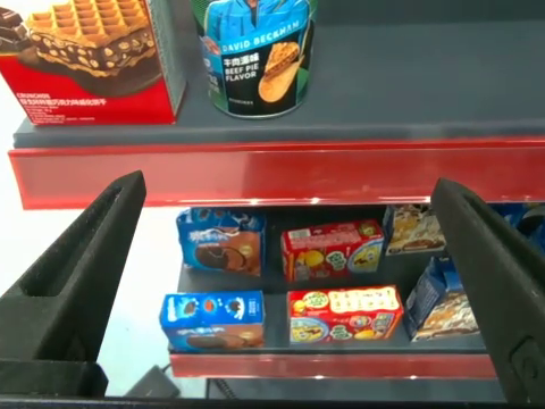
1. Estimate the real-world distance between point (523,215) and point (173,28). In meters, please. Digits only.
0.544
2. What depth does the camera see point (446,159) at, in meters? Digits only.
0.224
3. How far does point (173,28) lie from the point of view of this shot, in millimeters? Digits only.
217
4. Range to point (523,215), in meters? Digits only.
0.544
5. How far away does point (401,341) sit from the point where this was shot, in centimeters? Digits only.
51.3
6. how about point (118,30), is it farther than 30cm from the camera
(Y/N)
N
